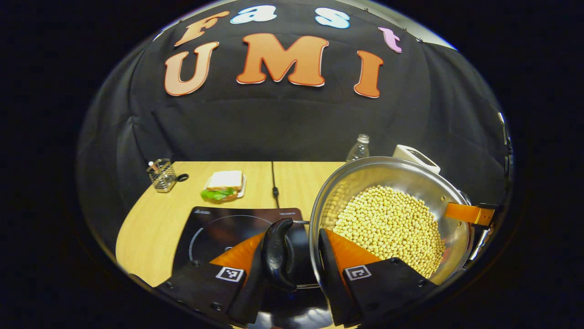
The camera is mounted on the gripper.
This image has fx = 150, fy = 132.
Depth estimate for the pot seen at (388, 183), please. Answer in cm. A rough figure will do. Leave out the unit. 21
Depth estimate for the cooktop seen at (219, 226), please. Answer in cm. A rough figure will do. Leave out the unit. 24
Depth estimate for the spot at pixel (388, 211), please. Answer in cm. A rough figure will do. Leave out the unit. 17
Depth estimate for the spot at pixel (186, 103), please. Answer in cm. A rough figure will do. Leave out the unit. 49
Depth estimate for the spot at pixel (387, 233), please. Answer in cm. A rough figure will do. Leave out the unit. 14
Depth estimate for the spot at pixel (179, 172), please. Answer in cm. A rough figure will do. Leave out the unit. 48
